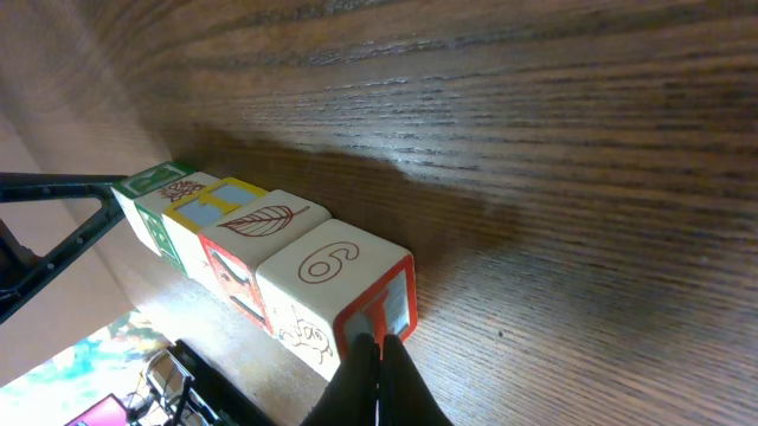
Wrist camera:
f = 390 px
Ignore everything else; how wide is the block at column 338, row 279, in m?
around 0.043 m
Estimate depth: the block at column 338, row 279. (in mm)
around 92 mm
